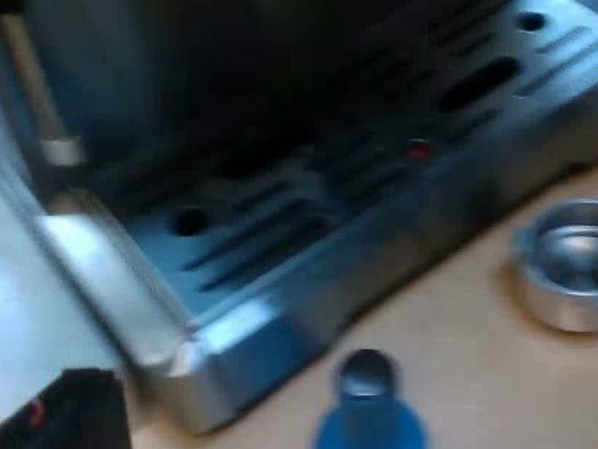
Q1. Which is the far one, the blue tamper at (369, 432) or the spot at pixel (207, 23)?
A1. the spot at pixel (207, 23)

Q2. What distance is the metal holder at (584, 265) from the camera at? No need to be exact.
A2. 420 mm

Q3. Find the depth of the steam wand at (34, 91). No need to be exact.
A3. 396 mm

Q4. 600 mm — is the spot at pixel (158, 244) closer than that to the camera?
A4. yep

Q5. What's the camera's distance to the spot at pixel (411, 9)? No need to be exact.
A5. 506 mm

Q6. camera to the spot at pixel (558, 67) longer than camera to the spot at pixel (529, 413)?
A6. yep

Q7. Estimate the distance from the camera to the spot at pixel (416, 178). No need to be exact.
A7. 420 mm

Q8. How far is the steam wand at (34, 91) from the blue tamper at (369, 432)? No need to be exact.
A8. 207 mm

